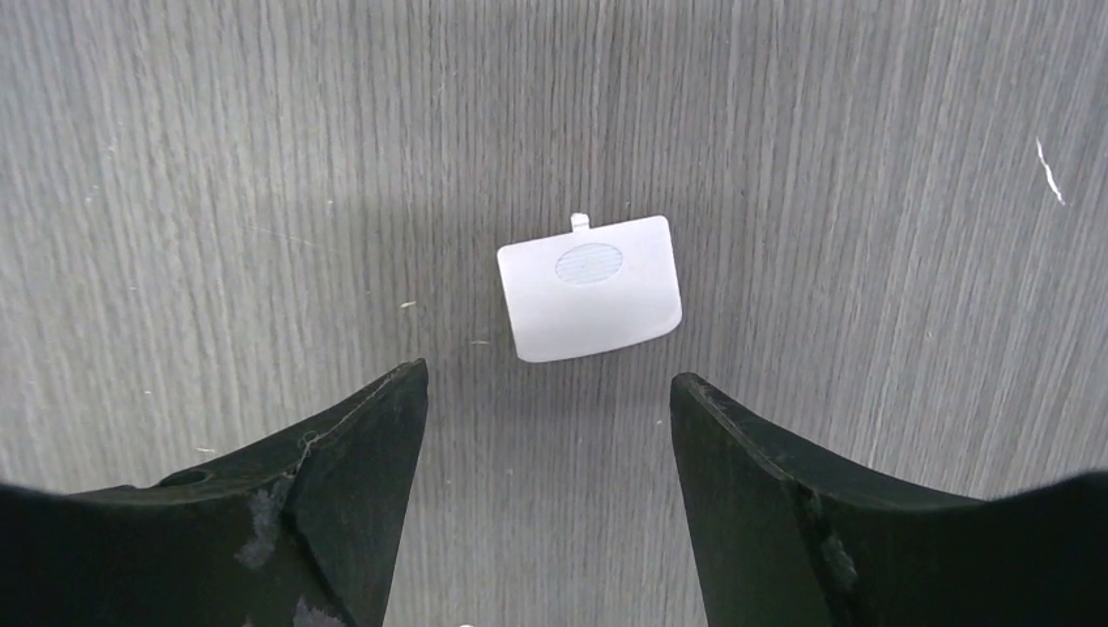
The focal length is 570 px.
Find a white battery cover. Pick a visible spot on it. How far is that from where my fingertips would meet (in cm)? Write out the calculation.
Where the fingertips would meet: pixel (545, 379), depth ~ 14.9 cm
White battery cover: pixel (592, 288), depth ~ 16.1 cm
Ahead = object depth - fingertip depth = 16.1 - 14.9 = 1.2 cm
Right of the fingertips ~ 1.3 cm
Down from the fingertips ~ -2.5 cm
Straight-line distance = sqrt(ahead**2 + right**2 + down**2) = sqrt(1.2**2 + 1.3**2 + (-2.5)**2) = 3.1 cm
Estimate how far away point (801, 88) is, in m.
0.158
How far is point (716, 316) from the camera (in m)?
0.173
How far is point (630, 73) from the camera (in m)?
0.149
